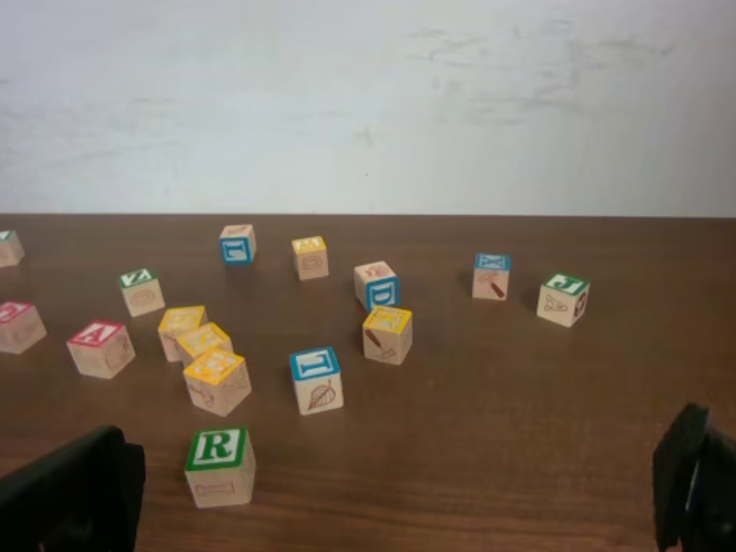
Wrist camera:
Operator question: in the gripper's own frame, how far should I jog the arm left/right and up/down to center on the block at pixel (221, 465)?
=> 8 centimetres to the left, 13 centimetres down
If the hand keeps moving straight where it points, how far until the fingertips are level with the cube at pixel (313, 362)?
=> ~21 centimetres
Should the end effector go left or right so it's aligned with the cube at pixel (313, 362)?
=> Left
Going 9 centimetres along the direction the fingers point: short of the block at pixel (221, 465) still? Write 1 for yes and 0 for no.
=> 1
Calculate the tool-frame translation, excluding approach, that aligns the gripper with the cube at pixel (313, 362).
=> 4 centimetres to the left, 12 centimetres down
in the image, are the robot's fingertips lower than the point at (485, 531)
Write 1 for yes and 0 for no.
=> 0
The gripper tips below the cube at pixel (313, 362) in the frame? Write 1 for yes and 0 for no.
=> 1
